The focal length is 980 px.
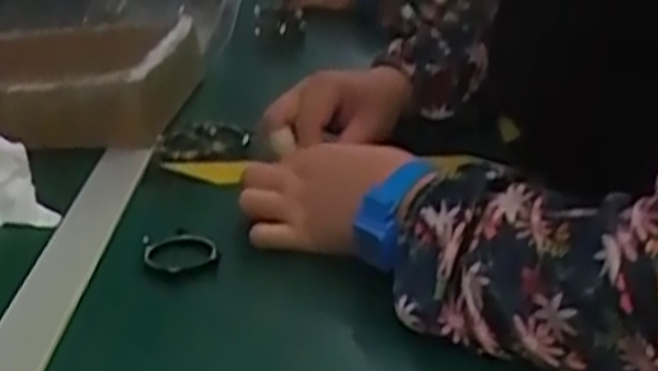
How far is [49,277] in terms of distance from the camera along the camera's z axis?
60.1 cm

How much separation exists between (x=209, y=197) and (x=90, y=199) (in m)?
0.085

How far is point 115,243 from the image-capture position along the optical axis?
25.40 inches

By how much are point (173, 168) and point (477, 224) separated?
1.059 ft

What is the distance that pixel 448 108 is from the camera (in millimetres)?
774

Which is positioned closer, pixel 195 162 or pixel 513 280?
pixel 513 280

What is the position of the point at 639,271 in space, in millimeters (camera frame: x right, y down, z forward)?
(138, 38, 440)

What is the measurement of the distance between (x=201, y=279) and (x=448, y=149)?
0.248 meters

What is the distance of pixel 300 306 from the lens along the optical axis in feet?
1.898

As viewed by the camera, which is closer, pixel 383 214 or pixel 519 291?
pixel 519 291

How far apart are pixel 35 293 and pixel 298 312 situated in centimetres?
15.7

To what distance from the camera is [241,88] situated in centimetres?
110.6

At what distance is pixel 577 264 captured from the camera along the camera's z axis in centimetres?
47.0

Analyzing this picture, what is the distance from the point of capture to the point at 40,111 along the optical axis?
806 mm

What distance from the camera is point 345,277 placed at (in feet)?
1.949

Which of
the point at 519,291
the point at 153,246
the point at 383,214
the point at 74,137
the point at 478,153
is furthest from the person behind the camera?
the point at 74,137

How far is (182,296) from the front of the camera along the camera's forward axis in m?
0.605

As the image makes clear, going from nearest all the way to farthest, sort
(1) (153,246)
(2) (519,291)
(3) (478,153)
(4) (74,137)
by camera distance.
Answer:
1. (2) (519,291)
2. (1) (153,246)
3. (3) (478,153)
4. (4) (74,137)

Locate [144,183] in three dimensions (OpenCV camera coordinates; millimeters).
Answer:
(-141, -1, 747)

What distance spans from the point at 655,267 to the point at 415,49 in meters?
0.381

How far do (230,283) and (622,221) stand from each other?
238mm

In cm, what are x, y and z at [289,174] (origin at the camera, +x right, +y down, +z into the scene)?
(-2.5, -0.7, 62.5)

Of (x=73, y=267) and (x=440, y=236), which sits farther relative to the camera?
(x=73, y=267)
